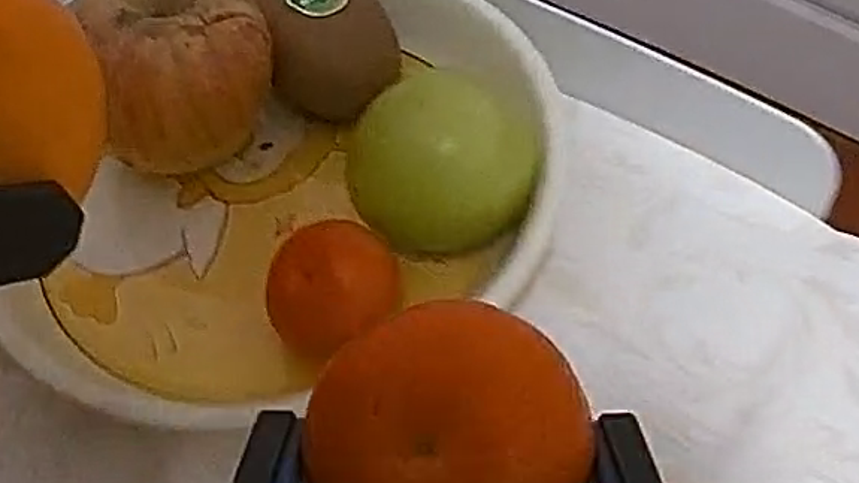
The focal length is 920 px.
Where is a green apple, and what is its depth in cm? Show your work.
Pixel: (439, 157)
Edges: (370, 106), (510, 223)
Apparent size = sqrt((510 - 370)**2 + (223 - 106)**2) = 182 px
True size ~ 5.3 cm
Distance from the camera = focal length * true size / apparent size = 920 * 5.3 / 182 = 26.8 cm
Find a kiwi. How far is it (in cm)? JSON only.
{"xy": [332, 36], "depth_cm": 30.6}
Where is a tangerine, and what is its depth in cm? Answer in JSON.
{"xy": [448, 428], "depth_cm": 10.5}
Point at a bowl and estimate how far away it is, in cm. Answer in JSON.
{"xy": [157, 293], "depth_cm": 28.3}
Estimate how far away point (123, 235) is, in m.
0.297
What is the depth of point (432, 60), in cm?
33.7
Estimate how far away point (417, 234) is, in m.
0.265
